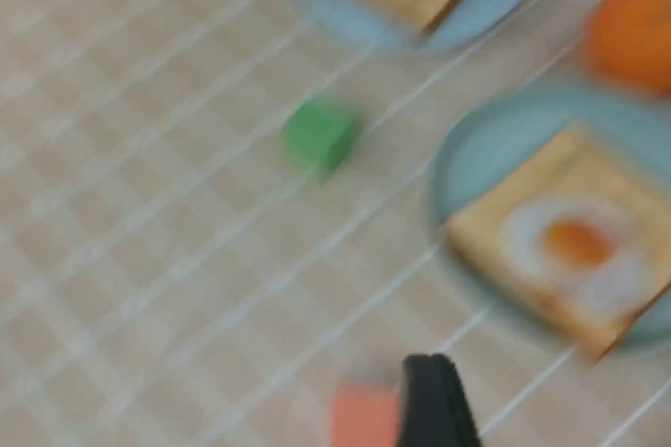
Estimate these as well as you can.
Question: Tell which is farther away: the egg or the mint-green plate.
Answer: mint-green plate

